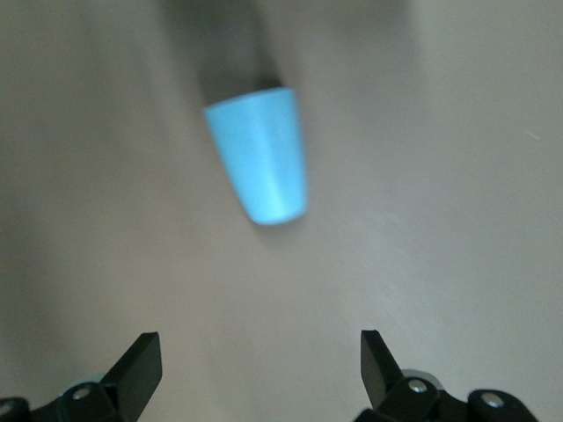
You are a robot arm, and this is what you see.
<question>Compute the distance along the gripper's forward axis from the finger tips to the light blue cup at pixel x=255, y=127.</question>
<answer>Approx. 11.2 centimetres</answer>
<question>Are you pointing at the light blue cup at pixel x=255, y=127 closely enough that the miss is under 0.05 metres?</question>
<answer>No</answer>
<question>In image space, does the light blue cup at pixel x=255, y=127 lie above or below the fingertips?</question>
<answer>Above</answer>
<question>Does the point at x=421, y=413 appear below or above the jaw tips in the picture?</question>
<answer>Below</answer>
